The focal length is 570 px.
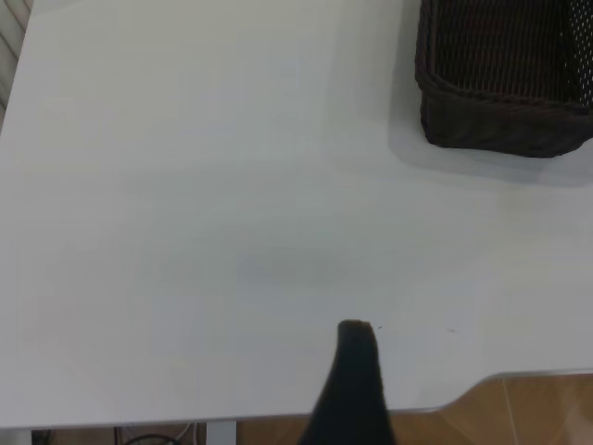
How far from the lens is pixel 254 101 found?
0.58 m

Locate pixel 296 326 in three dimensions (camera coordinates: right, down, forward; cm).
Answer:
(-0.6, 8.2, 47.9)

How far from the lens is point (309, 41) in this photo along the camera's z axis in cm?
61.4

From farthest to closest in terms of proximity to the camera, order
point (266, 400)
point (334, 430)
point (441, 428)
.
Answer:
1. point (441, 428)
2. point (266, 400)
3. point (334, 430)

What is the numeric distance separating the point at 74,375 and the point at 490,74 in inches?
18.72

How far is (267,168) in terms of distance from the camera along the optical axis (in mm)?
546

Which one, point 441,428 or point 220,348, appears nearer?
point 220,348

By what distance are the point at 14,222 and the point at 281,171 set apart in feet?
0.81

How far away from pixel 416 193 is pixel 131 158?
27.5 cm

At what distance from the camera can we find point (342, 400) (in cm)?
9.3

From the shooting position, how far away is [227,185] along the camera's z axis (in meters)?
0.54

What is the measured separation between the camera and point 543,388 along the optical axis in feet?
4.80

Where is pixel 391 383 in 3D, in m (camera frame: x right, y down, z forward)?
(0.071, 0.124, 0.459)

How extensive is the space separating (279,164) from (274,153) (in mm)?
14

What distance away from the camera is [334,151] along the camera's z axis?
0.55 meters

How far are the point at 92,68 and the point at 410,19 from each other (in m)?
0.34

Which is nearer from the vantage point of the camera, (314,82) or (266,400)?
(266,400)

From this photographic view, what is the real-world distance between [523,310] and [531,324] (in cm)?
1.3

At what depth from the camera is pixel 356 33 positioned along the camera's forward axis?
24.35 inches

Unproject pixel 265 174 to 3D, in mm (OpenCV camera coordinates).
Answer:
(-36, -52, 543)

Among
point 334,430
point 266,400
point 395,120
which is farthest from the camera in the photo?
point 395,120

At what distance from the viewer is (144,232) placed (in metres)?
0.52

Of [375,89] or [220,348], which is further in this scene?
[375,89]
